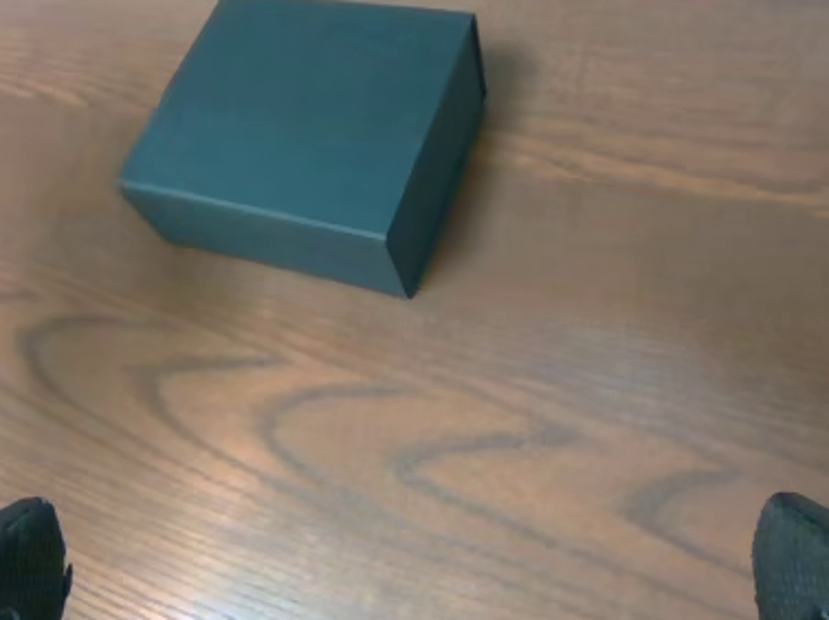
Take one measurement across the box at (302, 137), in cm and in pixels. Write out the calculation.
Physical size: about 19.2 cm
Endpoints: (273, 263), (335, 0)
Size in the image = sqrt((335 - 273)^2 + (263 - 0)^2) = 270 px
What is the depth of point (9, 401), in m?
0.511
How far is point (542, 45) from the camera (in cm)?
56.6
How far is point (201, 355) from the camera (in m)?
0.497
